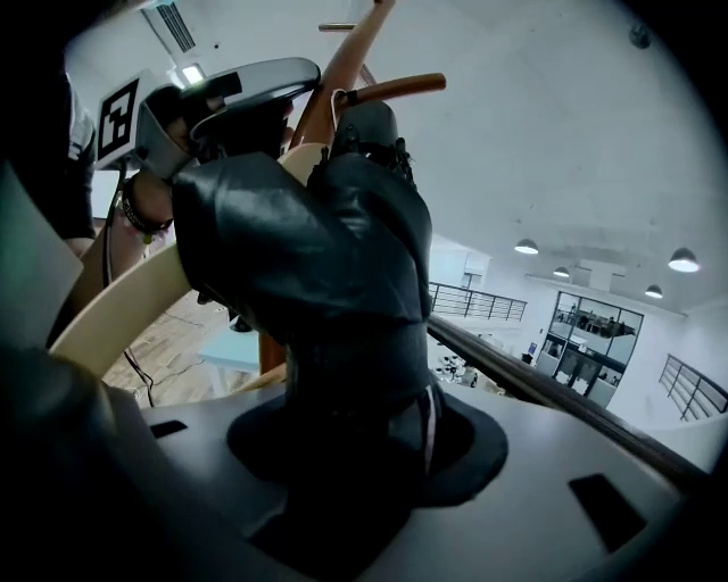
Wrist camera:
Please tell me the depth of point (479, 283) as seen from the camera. 5.046 meters.
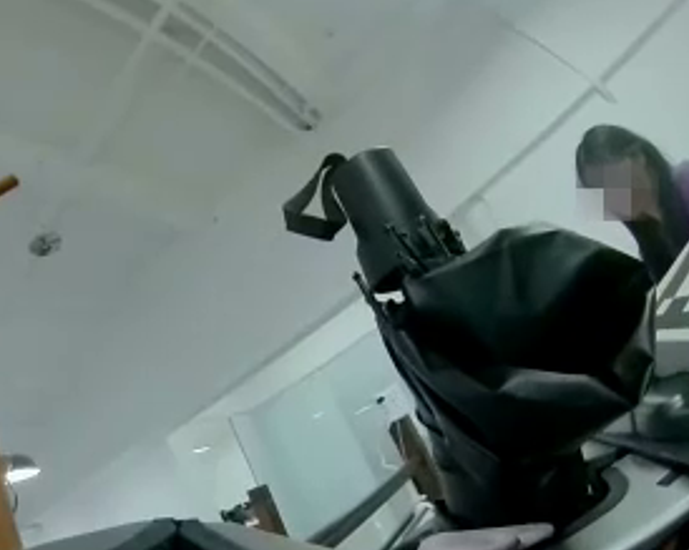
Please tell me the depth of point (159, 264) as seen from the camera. 3.460 meters.
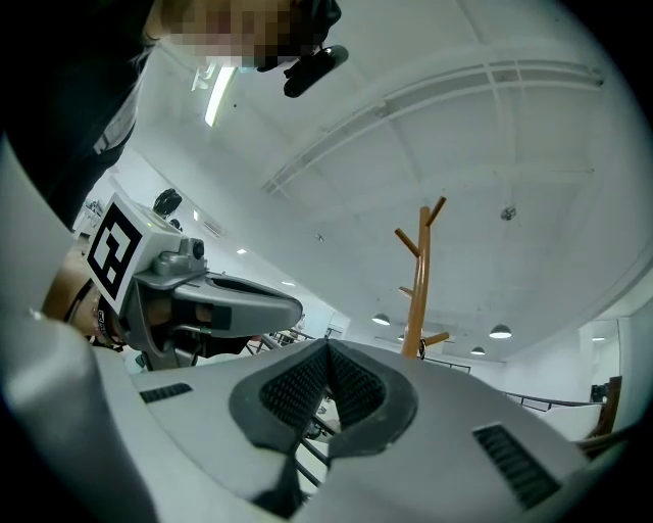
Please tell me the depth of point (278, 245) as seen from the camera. 4.075 meters.
